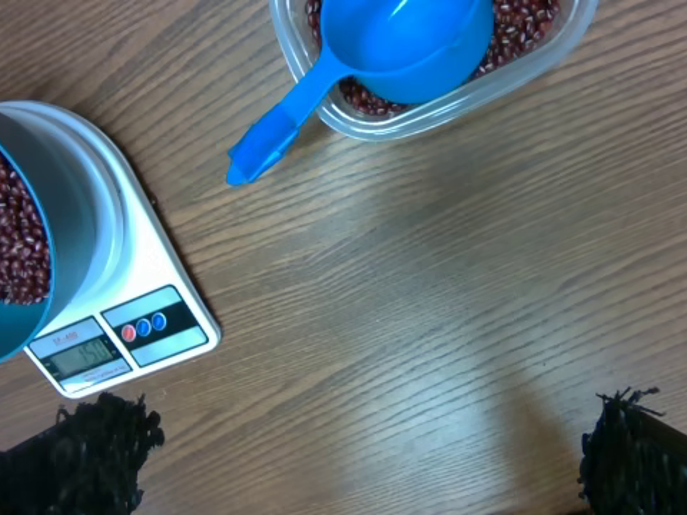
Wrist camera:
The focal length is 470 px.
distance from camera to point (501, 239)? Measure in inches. Point (501, 239) sits about 13.0 inches away.
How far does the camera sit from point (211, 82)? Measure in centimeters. Maybe 32.8 centimeters.
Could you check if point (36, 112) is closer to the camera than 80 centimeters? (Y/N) Y
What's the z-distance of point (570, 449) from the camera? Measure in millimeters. Maybe 367 millimeters.
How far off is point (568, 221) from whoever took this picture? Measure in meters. Looks like 0.319 meters.
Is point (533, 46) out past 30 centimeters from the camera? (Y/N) N
